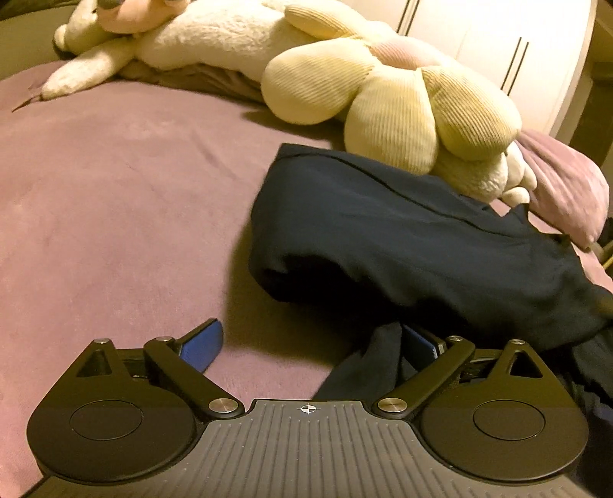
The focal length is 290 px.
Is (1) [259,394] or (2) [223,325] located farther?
(2) [223,325]

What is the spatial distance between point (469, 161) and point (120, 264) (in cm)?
45.7

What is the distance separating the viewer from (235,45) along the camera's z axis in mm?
454

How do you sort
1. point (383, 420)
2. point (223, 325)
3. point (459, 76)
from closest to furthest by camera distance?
point (383, 420) < point (223, 325) < point (459, 76)

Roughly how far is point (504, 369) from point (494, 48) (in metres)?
2.222

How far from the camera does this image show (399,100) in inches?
14.13

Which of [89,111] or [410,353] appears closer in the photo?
[410,353]

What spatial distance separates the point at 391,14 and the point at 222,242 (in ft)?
7.040

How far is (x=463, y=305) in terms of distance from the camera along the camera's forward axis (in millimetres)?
124

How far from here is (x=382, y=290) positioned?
12.7 centimetres

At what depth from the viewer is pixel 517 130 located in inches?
14.68

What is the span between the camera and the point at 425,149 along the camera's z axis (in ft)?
1.210

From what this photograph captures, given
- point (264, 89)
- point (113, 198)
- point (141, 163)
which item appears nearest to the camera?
point (113, 198)

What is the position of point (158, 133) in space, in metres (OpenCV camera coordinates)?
(-0.205, -0.163, 0.326)

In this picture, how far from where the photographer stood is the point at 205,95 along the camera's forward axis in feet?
1.762

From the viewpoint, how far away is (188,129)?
1.167ft

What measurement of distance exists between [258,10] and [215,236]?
0.574m

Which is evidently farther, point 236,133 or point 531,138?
point 531,138

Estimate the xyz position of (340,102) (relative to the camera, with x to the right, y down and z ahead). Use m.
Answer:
(0.051, -0.236, 0.402)

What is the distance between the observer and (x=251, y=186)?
0.276 meters

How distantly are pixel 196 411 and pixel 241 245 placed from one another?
0.153m

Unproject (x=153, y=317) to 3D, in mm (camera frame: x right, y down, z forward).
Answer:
(-85, 36, 138)

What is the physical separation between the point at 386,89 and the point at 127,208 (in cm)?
38.0
